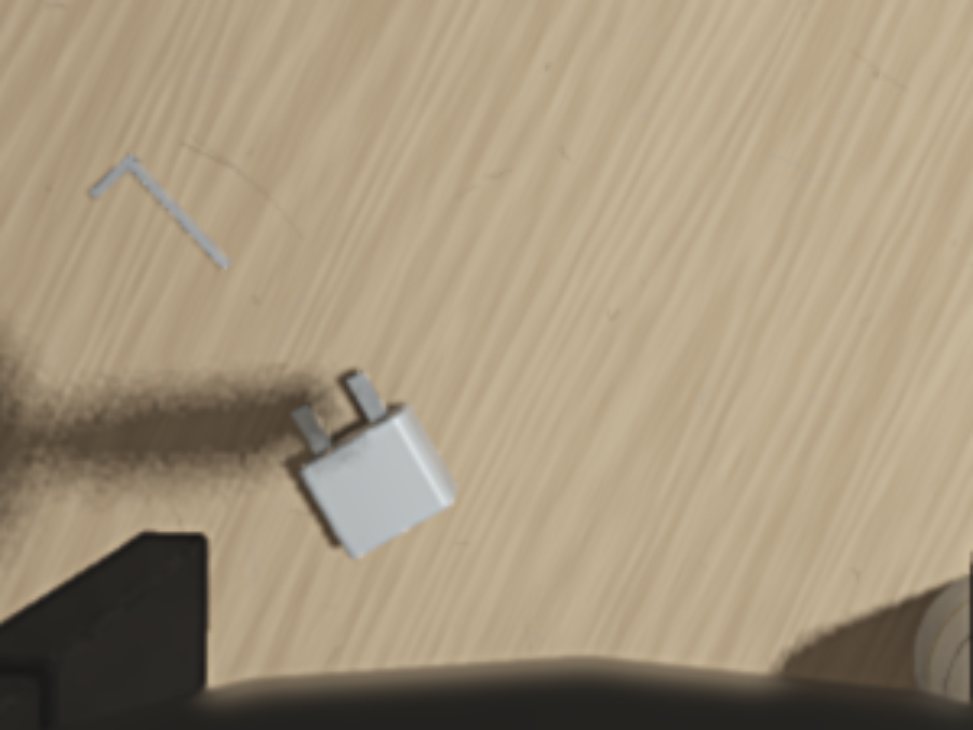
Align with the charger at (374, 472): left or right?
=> left
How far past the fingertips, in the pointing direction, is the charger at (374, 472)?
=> around 235 millimetres
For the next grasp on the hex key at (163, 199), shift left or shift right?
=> left
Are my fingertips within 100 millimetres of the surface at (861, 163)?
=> no
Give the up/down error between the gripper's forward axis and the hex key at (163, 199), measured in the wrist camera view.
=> up 54 millimetres
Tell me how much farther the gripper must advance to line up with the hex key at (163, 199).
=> around 247 millimetres
